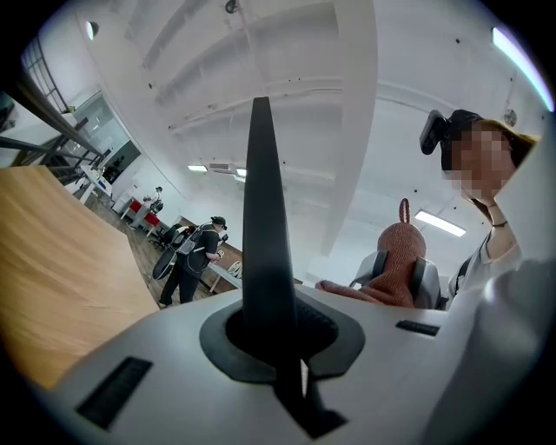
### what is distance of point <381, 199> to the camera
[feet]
about 8.3 ft

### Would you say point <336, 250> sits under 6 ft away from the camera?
no

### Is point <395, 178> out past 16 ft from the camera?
no

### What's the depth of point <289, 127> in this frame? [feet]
about 7.6 ft

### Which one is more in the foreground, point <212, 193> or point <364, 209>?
point <364, 209>

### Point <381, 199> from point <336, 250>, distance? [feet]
about 5.4 ft

